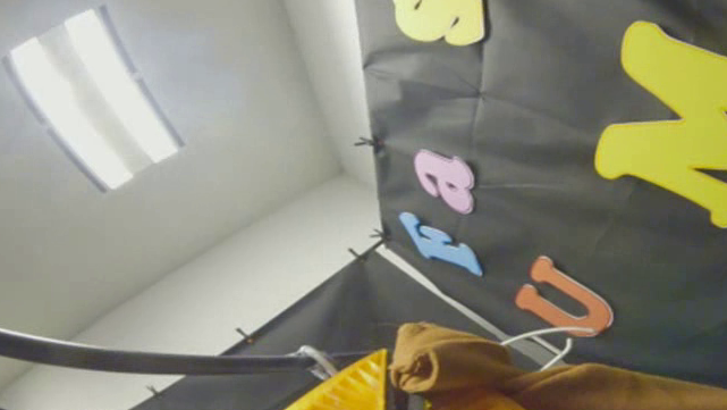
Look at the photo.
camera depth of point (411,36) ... 24.9 in
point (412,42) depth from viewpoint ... 25.4 in
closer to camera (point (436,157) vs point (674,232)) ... Point (674,232)
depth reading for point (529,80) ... 19.4 in
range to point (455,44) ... 22.2 in
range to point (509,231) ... 29.3 in
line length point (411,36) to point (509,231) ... 21.4 in
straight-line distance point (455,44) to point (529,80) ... 6.5 in
